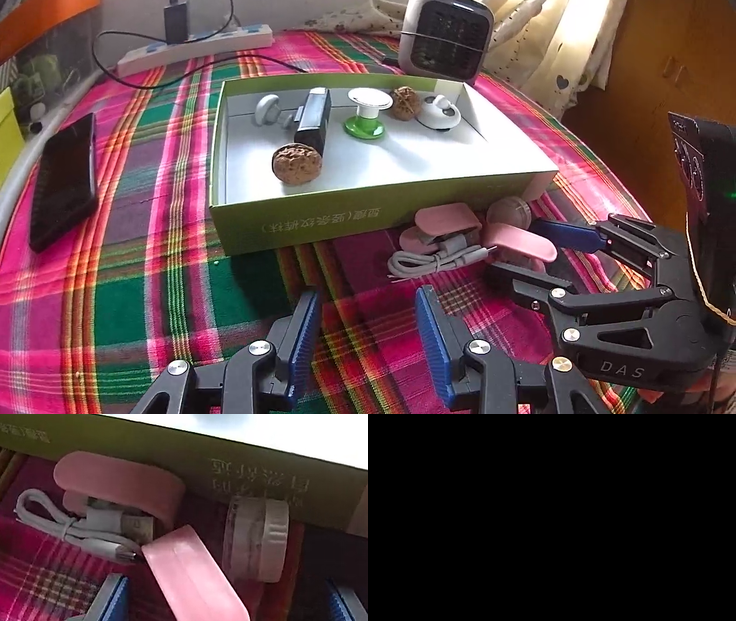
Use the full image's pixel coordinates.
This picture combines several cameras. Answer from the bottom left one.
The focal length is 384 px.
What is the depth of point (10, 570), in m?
0.130
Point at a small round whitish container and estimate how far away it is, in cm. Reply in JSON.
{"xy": [256, 540], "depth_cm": 10.9}
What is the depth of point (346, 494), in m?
0.117
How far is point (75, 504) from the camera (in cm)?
13.7
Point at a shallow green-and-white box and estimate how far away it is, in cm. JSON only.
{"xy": [275, 472], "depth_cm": 12.0}
